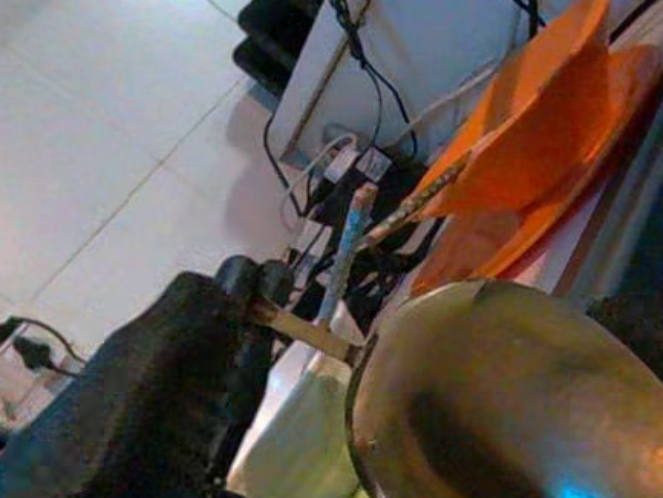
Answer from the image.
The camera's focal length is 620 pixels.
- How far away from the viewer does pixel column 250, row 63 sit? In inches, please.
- 34.4 in.
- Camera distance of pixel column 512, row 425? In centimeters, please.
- 7.7 cm.
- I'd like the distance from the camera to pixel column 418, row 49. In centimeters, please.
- 61.7 cm.
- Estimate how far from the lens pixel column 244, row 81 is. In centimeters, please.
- 96.6 cm.
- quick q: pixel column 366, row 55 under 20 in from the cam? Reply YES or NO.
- NO.
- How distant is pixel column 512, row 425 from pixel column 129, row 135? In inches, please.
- 36.1 in.
